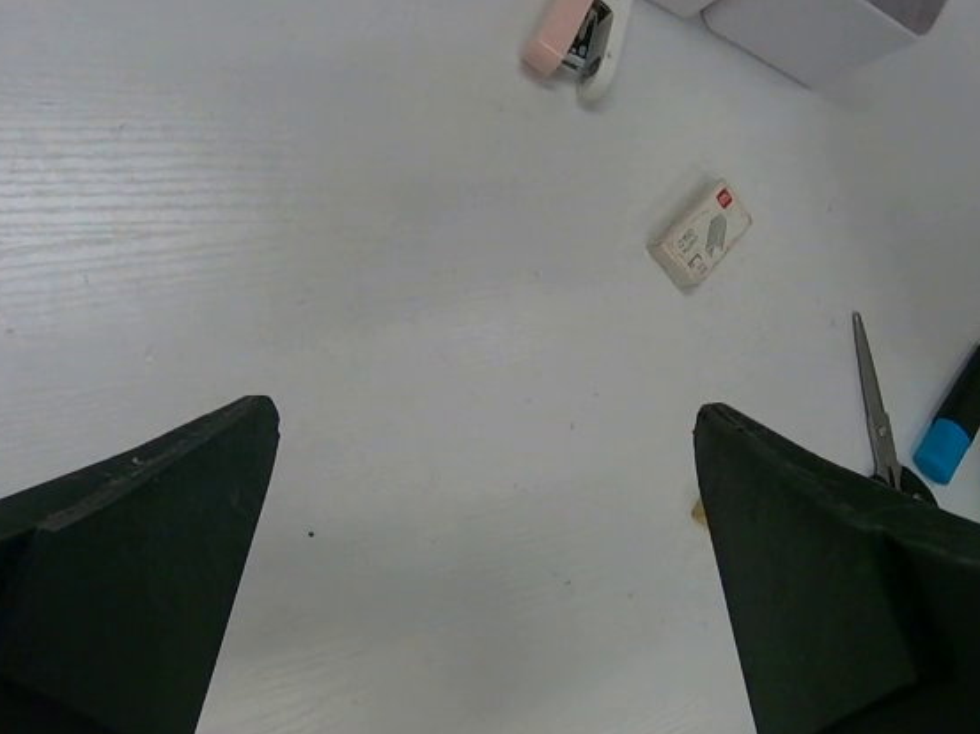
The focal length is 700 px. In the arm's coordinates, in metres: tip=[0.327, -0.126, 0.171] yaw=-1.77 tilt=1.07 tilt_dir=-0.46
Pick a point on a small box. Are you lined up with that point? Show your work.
Small box: at (700, 233)
Going straight down, the gripper lands at: (339, 418)
Offset right in the picture ~ 0.174 m
Offset up in the picture ~ 0.094 m
Picture right, in the arm's axes = (cos(yaw), sin(yaw)) = (cos(-1.77), sin(-1.77)) = (-0.198, -0.980)
Picture up, in the arm's axes = (-sin(yaw), cos(yaw)) = (0.980, -0.198)
Move = offset right * picture right + offset up * picture up = 0.174 * (-0.198, -0.980) + 0.094 * (0.980, -0.198) = (0.058, -0.189) m
New position = tip + move = (0.327, -0.126) + (0.058, -0.189) = (0.385, -0.315) m
Length of the move = sqrt(0.058**2 + (-0.189)**2) = 0.198 m
Lined up (within 0.02 m)? 0.198 >= 0.02, so no
